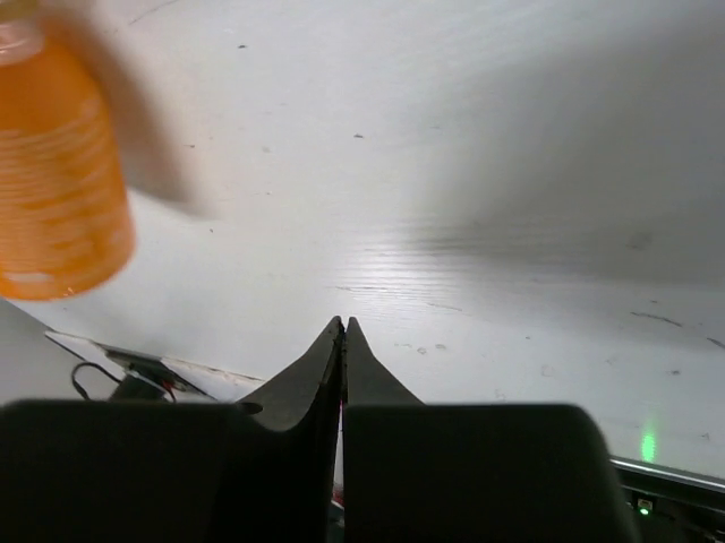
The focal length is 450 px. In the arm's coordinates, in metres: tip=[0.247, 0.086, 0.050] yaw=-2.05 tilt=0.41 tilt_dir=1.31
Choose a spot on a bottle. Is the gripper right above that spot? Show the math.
Bottle: pixel (66, 226)
Where the gripper would land: (391, 236)
Gap right in the image ≈ -0.107 m
Gap up in the image ≈ 0.012 m
Image right, in the arm's axes = (cos(yaw), sin(yaw)) = (cos(-2.05), sin(-2.05)) = (-0.461, -0.887)
Image up, in the arm's axes = (-sin(yaw), cos(yaw)) = (0.887, -0.461)
Move = gap right · image right + gap up · image up = -0.107 · (-0.461, -0.887) + 0.012 · (0.887, -0.461) = (0.060, 0.089) m
Goal = tip + move = (0.247, 0.086) + (0.060, 0.089) = (0.307, 0.175) m
Distance to move = √(0.060² + 0.089²) = 0.107 m
Lined up (within 0.02 m)? 0.107 ≥ 0.02, so no
